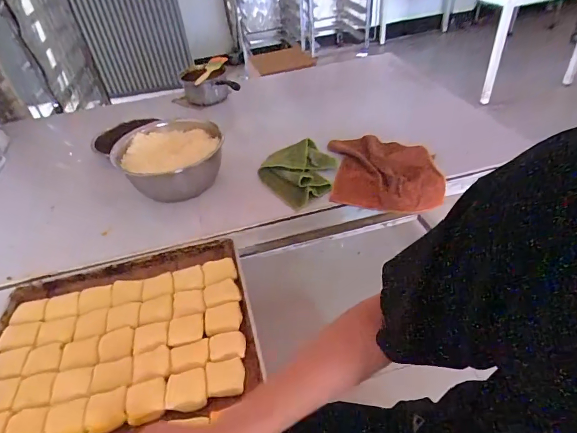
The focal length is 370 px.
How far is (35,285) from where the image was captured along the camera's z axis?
675 mm

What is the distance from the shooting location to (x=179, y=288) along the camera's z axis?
633 millimetres

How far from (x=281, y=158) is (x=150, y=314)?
1.483ft

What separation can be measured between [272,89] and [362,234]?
25.63 inches

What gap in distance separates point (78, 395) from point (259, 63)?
6.132 feet

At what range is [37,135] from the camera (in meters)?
1.342

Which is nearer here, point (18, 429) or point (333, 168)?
point (18, 429)

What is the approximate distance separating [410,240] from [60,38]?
1771 mm

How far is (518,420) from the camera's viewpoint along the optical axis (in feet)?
1.472

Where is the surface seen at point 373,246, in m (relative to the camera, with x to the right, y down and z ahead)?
(0.335, 0.119, 1.472)

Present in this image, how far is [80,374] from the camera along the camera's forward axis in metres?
0.531

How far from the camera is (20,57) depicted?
1.175 meters

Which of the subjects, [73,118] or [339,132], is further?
[339,132]

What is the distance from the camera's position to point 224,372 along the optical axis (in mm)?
519

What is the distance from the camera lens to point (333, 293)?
4.858 feet

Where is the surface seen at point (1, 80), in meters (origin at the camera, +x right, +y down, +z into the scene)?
(-1.362, -0.643, 1.775)

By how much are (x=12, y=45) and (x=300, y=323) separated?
1324 millimetres

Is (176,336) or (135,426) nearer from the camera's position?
(135,426)

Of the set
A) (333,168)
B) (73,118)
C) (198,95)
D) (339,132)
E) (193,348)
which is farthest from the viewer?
(339,132)

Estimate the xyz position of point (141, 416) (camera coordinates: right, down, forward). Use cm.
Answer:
(-18.9, 25.8, 48.3)

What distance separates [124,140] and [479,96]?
2338 mm

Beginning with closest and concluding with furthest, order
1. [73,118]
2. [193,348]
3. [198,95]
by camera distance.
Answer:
[193,348] → [198,95] → [73,118]

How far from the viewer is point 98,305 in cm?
62.4
